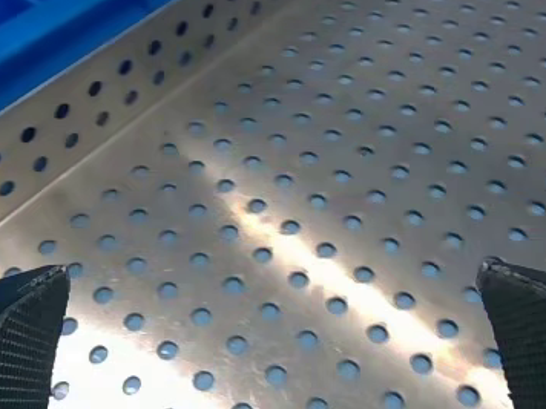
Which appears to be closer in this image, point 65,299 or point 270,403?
point 65,299

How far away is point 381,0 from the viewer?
0.321 metres

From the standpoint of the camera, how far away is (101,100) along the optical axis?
9.35 inches

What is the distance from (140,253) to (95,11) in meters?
0.092

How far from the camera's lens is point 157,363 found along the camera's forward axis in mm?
195

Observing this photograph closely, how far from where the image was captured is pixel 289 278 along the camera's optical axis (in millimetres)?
218

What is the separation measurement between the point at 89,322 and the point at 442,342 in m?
0.118

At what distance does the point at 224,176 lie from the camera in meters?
0.245

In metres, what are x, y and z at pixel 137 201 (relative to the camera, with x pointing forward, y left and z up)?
(0.235, 0.054, 0.001)

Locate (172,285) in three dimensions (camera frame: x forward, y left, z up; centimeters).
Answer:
(21.4, 3.6, -2.9)

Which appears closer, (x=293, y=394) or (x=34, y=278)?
(x=34, y=278)

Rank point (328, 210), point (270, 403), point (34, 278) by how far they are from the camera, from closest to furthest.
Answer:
point (34, 278) → point (270, 403) → point (328, 210)

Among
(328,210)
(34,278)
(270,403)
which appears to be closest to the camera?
(34,278)

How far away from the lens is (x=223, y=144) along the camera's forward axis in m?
0.258

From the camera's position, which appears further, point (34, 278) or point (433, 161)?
point (433, 161)

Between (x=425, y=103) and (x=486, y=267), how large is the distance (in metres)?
0.182

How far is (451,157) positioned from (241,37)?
0.114 metres

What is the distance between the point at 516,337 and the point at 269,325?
0.118 metres

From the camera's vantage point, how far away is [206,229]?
0.228 meters

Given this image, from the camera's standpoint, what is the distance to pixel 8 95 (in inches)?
8.15

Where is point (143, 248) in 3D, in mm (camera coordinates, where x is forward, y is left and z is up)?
(222, 48, -17)

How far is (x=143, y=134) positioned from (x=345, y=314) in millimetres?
116

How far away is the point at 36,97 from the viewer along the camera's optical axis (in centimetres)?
20.8
